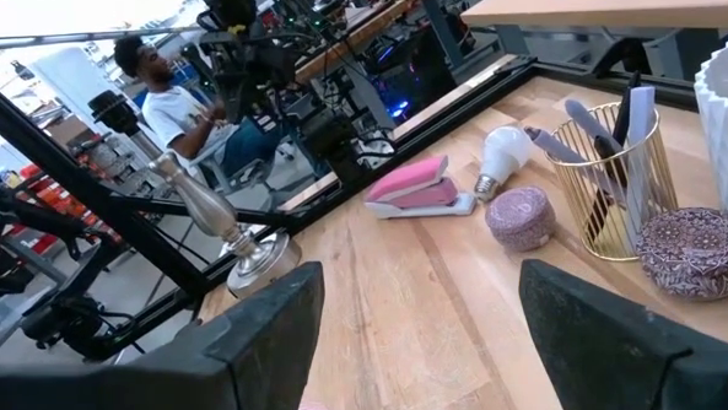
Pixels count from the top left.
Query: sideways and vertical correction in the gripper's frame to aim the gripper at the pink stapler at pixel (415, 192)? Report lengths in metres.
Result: 0.022 metres to the right, 0.101 metres down.
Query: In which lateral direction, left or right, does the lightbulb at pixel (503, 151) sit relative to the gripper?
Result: Right.
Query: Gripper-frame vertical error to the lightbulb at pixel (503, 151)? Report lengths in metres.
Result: 0.046 metres down.
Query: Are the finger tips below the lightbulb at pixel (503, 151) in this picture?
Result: Yes.
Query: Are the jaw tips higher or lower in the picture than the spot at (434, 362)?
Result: Higher.
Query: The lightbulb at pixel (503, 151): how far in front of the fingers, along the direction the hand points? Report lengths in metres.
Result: 0.362 metres.
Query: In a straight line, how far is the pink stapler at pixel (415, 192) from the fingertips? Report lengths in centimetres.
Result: 39.3 centimetres.
